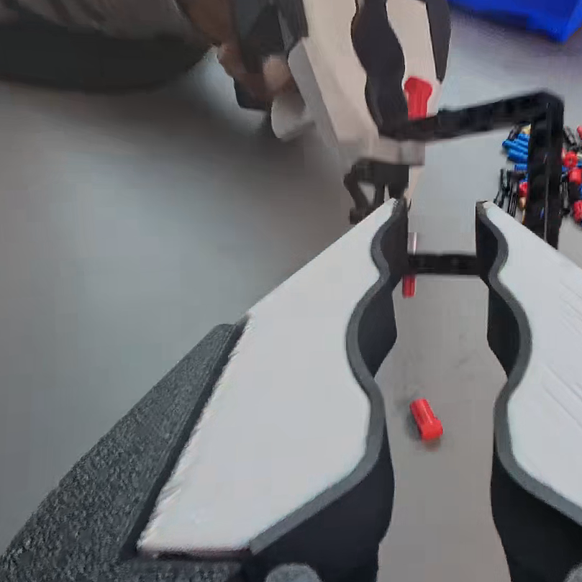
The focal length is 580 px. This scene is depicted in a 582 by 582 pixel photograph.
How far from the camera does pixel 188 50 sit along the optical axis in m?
0.39

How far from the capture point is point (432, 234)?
11.29 inches

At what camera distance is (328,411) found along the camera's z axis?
0.08 m

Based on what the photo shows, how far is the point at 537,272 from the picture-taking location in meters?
0.10

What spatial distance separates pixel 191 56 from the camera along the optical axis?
0.39 metres

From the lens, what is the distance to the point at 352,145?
213 mm

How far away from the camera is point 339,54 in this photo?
0.709 ft

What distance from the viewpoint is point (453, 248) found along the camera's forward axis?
0.28 meters

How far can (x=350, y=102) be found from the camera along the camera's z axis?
0.695ft
